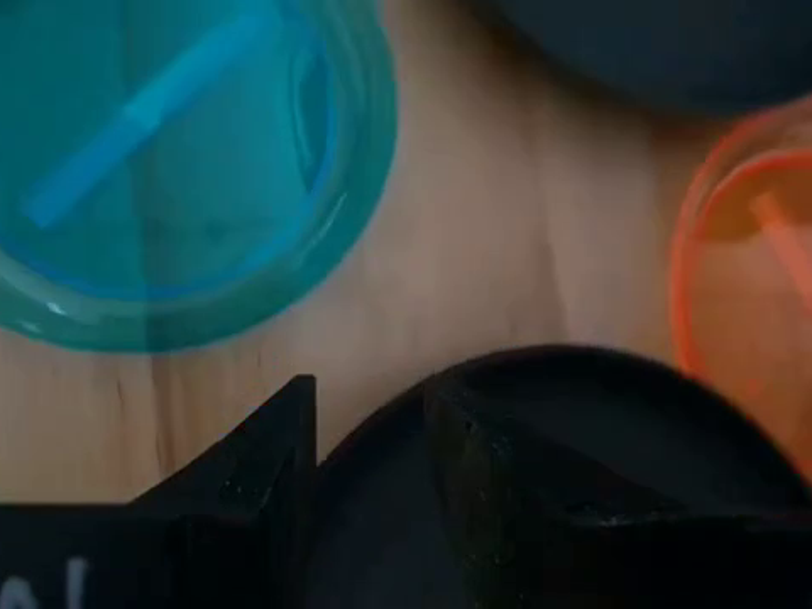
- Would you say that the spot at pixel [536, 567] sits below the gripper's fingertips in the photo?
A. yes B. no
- A. yes
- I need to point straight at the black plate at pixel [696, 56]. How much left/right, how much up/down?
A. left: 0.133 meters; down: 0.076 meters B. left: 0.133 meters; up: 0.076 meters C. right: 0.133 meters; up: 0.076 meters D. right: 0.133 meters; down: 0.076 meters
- C. right: 0.133 meters; up: 0.076 meters
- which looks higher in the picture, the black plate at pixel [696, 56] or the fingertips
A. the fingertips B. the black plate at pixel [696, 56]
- B. the black plate at pixel [696, 56]
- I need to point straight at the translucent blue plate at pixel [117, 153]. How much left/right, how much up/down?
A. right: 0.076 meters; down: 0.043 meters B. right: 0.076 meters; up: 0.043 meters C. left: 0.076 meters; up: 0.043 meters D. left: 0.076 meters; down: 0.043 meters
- C. left: 0.076 meters; up: 0.043 meters
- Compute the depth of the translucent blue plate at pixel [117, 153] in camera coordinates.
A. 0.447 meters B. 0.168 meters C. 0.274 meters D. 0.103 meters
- B. 0.168 meters
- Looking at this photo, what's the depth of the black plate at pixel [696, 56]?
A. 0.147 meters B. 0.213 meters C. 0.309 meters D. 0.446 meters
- B. 0.213 meters
